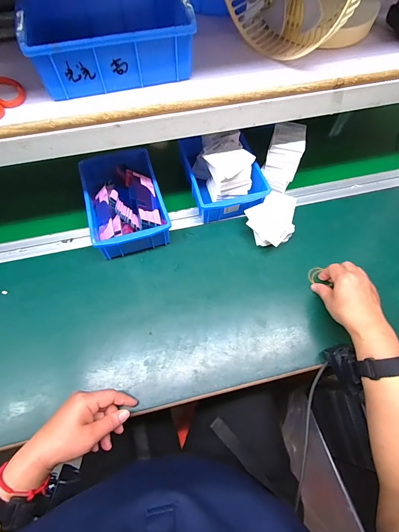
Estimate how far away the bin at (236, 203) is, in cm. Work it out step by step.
Edges: (199, 136), (227, 219)
Real size ≈ 16.4 cm
Size in pixels = √((227 − 199)² + (219 − 136)²) = 88 px
Focal length ≈ 290 px
Distance = focal length × real size / size in pixels = 290 × 16.4 / 88 = 54.0 cm
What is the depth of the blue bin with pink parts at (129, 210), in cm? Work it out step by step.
Edges: (111, 152), (135, 253)
Real size ≈ 19.0 cm
Size in pixels = √((135 − 111)² + (253 − 152)²) = 104 px
Distance = focal length × real size / size in pixels = 290 × 19.0 / 104 = 53.0 cm
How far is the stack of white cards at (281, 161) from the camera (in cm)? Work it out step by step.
Edges: (294, 122), (274, 190)
Real size ≈ 13.5 cm
Size in pixels = √((294 − 274)² + (190 − 122)²) = 71 px
Distance = focal length × real size / size in pixels = 290 × 13.5 / 71 = 55.1 cm
